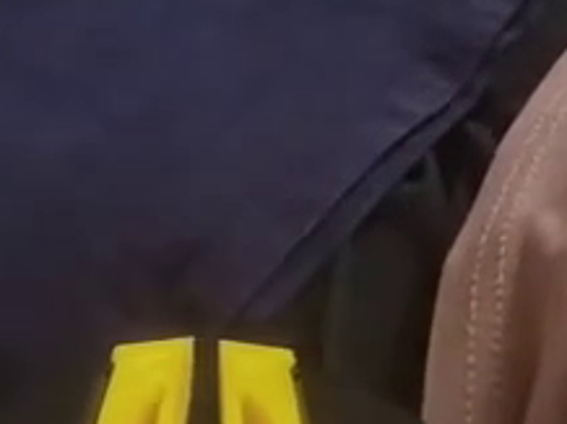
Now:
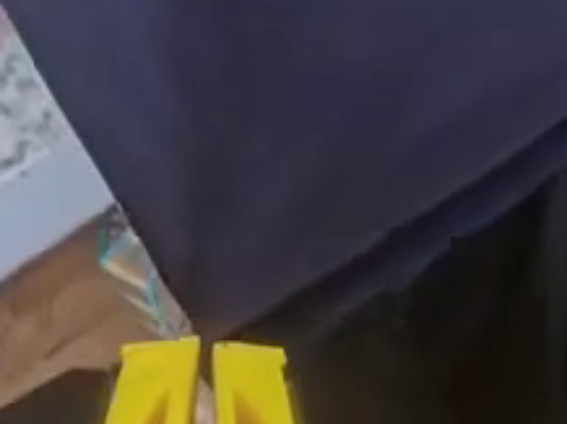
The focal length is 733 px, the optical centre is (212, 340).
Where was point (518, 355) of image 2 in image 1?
out of view
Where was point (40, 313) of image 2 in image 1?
out of view
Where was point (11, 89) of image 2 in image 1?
out of view
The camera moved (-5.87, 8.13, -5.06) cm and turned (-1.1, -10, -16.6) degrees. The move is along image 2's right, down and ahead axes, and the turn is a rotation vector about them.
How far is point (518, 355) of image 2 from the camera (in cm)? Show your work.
In image 1: out of view, so can't triangulate
Depth by eye ~ 21.6 cm
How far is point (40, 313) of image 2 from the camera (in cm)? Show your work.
In image 1: out of view, so can't triangulate
Depth by eye ~ 98.6 cm
